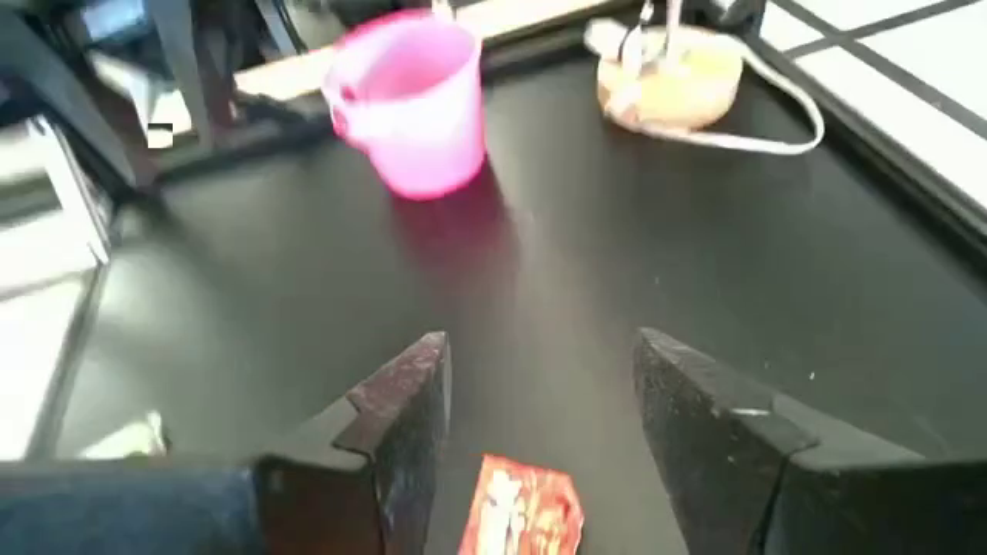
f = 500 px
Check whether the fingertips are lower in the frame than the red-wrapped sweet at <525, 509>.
No.
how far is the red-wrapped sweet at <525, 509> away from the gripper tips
That's about 0.22 m.
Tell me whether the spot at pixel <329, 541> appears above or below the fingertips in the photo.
In the photo, the spot at pixel <329, 541> is below the fingertips.
